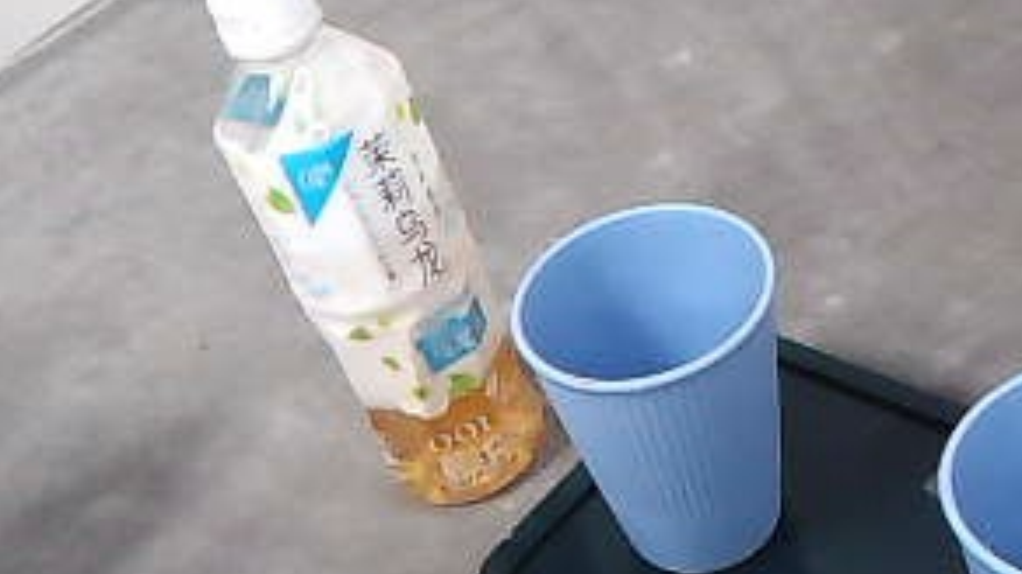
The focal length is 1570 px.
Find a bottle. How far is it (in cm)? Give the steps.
Pixel: (323, 138)
Edges: (285, 267), (448, 186)
Span in the image = √((448 - 285)² + (267 - 186)²) = 182 px
Physical span ≈ 6.1 cm
Depth = focal length × physical span / span in the image = 1570 × 6.1 / 182 = 52.6 cm
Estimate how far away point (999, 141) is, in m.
0.659
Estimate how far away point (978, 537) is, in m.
0.420
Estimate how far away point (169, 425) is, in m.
0.674
